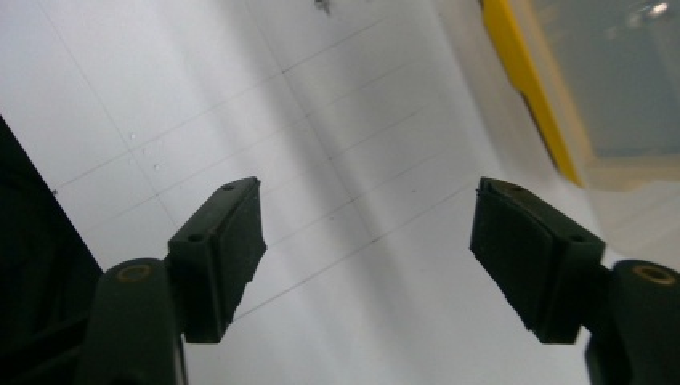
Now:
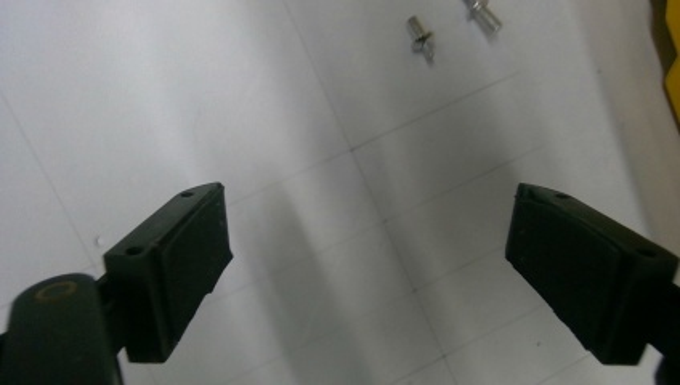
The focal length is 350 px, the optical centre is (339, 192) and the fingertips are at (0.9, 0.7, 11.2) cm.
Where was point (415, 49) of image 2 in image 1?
[317, 6]
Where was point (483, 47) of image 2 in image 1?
[362, 4]
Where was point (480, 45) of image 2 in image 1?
[360, 3]
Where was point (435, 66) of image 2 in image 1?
[332, 16]
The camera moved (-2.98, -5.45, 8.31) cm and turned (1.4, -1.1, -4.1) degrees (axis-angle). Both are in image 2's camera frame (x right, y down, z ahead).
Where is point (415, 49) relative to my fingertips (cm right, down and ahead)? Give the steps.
Match in image 1: (317, 6)
Lens distortion: small
Without the rotation = (317, 6) rotated by (-1.4, 1.1, 4.1) degrees = (337, 16)
Disparity in x = 337 − 415 = -78 px
Pixels from centre = 337 − 339 = -2 px
Depth = (focal length × move right − pixels from centre × move ahead) / disparity = (350 × (-2.98) − (-2) × 8.31) / (-78) = (-1043 − (-16.62)) / (-78) = -1026.38 / (-78) = 13.2 cm
Right of the camera = (x − centre x) × depth / focal length = (415 − 339) × 13.2 / 350 = 2.9 cm
Down from the camera = (y − centre y) × depth / focal length = (49 − 192) × 13.2 / 350 = -5.4 cm
Offset = (right, down, depth) − fingertips = (2.9, -5.4, 13.2) − (0.9, 0.7, 11.2) = (2.0, -6.1, 2.0) cm
Between the fingers? no
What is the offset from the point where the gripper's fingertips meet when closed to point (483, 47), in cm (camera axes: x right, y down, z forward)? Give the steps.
Match in image 1: (362, 4)
Lens distortion: small
Without the rotation = (362, 4) rotated by (-1.4, 1.1, 4.1) degrees = (381, 17)
Disparity in x = 381 − 483 = -102 px
Pixels from centre = 381 − 339 = 42 px
Depth = (focal length × move right − pixels from centre × move ahead) / disparity = (350 × (-2.98) − 42 × 8.31) / (-102) = (-1043 − 349.02) / (-102) = -1392.02 / (-102) = 13.6 cm
Right of the camera = (x − centre x) × depth / focal length = (483 − 339) × 13.6 / 350 = 5.6 cm
Down from the camera = (y − centre y) × depth / focal length = (47 − 192) × 13.6 / 350 = -5.6 cm
Offset = (right, down, depth) − fingertips = (5.6, -5.6, 13.6) − (0.9, 0.7, 11.2) = (4.7, -6.3, 2.4) cm
Between the fingers? no
